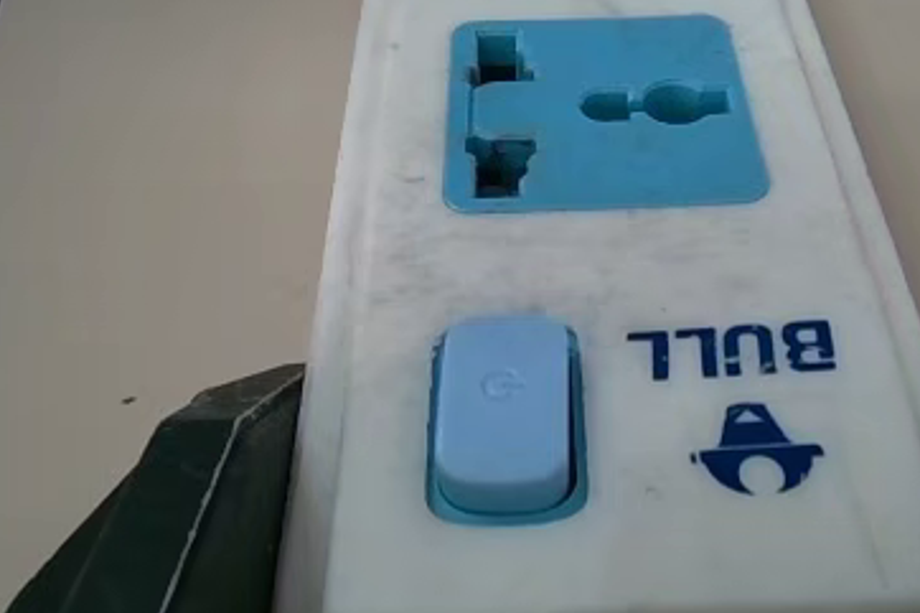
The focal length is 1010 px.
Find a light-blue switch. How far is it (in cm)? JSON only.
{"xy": [499, 423], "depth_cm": 7.7}
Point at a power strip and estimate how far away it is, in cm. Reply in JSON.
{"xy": [613, 202], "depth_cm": 9.7}
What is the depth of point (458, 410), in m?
0.078
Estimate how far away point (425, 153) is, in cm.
10.4
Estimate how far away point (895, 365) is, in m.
0.084
